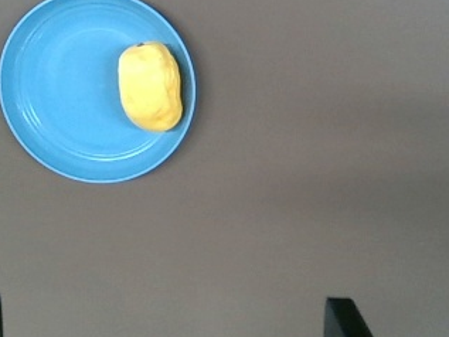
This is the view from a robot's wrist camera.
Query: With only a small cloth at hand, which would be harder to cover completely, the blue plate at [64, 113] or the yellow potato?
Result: The blue plate.
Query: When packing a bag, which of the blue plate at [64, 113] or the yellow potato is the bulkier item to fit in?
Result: The blue plate.
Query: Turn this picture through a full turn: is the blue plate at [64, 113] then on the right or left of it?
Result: Left.
